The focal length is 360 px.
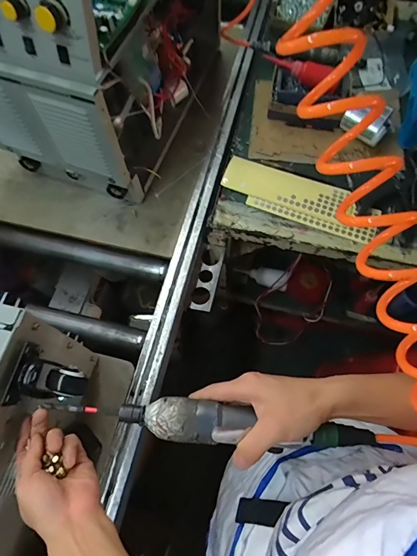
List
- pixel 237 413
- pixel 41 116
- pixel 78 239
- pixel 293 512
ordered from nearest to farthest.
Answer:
pixel 293 512
pixel 237 413
pixel 41 116
pixel 78 239

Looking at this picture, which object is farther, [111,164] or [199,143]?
[199,143]

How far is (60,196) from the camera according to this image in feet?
2.570

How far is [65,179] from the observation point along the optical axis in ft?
2.568

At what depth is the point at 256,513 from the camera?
1.247ft

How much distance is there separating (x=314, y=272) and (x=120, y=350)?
61.7 cm

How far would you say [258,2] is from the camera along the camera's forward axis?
1011 millimetres

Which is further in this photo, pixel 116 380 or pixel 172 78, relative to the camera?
pixel 172 78

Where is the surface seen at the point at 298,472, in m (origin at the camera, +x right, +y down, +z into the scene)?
(0.095, 0.207, 0.386)

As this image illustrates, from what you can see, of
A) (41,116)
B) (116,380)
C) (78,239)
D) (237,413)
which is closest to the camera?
(237,413)

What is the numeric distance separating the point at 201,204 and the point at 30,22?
1.347ft

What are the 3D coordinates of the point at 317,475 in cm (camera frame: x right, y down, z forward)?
(11.4, 20.6, 38.0)

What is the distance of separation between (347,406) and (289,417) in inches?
2.28

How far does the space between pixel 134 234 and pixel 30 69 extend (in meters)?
0.329

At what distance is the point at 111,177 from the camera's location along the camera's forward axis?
2.139 feet

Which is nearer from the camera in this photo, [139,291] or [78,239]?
[78,239]

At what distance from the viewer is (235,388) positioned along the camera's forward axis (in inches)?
14.39

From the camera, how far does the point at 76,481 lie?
0.380 meters

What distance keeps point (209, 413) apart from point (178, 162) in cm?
64.1

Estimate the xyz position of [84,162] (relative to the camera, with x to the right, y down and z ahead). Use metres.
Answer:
(-0.218, -0.204, 0.641)

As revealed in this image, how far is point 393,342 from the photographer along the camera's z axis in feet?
3.410

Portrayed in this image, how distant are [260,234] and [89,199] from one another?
1.205 feet

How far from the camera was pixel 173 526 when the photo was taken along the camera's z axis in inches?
34.17
